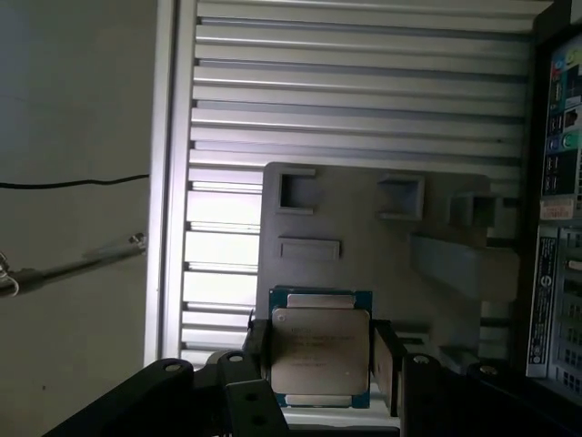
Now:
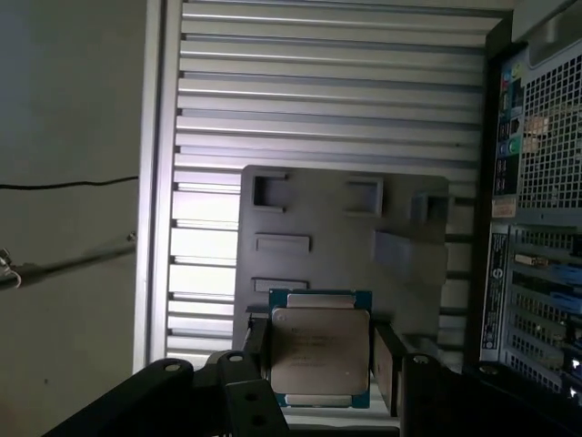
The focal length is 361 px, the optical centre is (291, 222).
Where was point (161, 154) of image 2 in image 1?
[174, 150]
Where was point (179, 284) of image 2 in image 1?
[194, 293]
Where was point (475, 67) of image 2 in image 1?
[519, 55]
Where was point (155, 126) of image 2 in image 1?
[169, 119]
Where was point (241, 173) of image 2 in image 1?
[263, 171]
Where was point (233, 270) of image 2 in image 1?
[254, 278]
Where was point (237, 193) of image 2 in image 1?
[259, 193]
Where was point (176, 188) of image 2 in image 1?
[191, 188]
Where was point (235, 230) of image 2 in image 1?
[257, 234]
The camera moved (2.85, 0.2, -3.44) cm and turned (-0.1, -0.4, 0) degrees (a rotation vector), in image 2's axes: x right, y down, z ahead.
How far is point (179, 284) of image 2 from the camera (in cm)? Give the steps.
Match in image 1: (194, 293)
Lens distortion: small
Without the rotation = (194, 293) rotated by (0.1, 0.4, 0) degrees = (197, 292)
Disparity in x = 197 - 179 = 18 px
Pixels from centre = 197 - 291 = -94 px
Depth = (focal length · move right - pixels from centre · move ahead) / disparity = (361 · 2.85 - (-94) · (-3.44)) / 18 = (1028.85 - 323.36) / 18 = 705.49 / 18 = 39.2 cm
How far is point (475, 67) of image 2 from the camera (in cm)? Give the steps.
Match in image 1: (519, 55)
Lens distortion: small
Without the rotation = (519, 55) rotated by (0.1, 0.4, 0) degrees = (523, 53)
Disparity in x = 523 - 475 = 48 px
Pixels from centre = 523 - 291 = 232 px
Depth = (focal length · move right - pixels from centre · move ahead) / disparity = (361 · 2.85 - 232 · (-3.44)) / 48 = (1028.85 - (-798.08)) / 48 = 1826.93 / 48 = 38.1 cm
